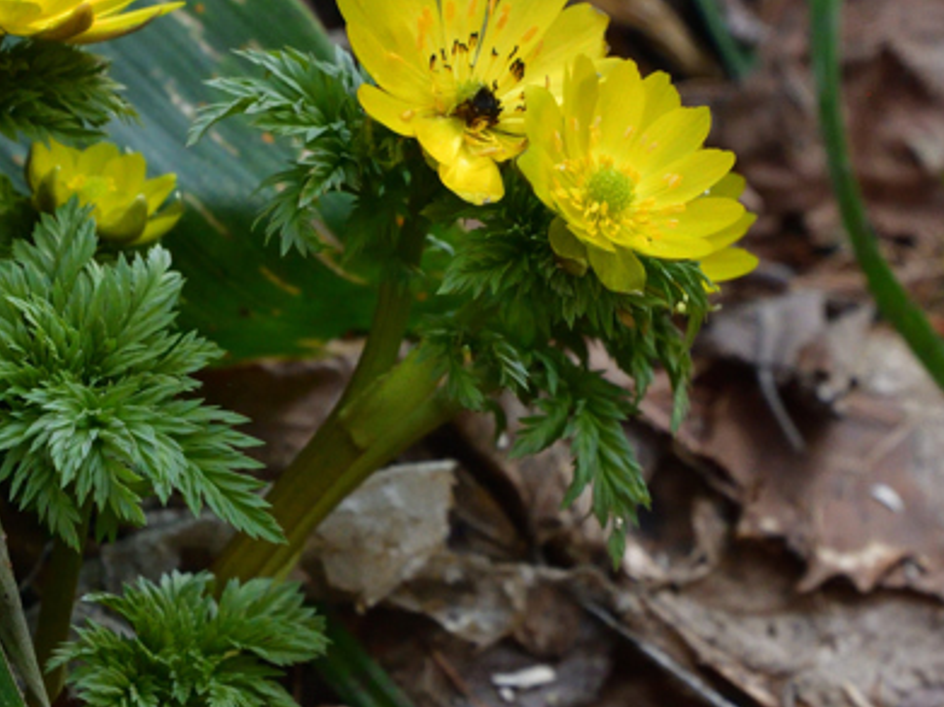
Camera distance of the flower cluster @ (x=539, y=107) (millimetres)? Answer in JSON.
=> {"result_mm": 205}
how far away is the green flower stem @ (x=344, y=459) from the camera in this shot
Give it in millimetres. Answer in JSON.
=> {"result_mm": 229}
Find the distance between the spot at (x=481, y=645) and the camera. Give it in millimetres. Answer in JSON.
=> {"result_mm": 280}
How far from the camera would you say the spot at (x=563, y=700) is (millimetres)? Answer in JSON.
=> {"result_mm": 281}
Distance of the spot at (x=522, y=606) from the lens (millimetres)? Answer in JSON.
=> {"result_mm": 283}
Say the depth of the spot at (x=715, y=638). Give it in millimetres. Answer in JSON.
=> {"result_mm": 289}
Give the 3D distance separating the flower cluster @ (x=539, y=107) and the spot at (x=563, y=700). Give it in millimetres. Answer in JSON.
=> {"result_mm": 111}
How distant is the spot at (x=481, y=645) from the green flower stem @ (x=344, y=459) (millimetres)? Answer in JSON.
=> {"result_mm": 62}
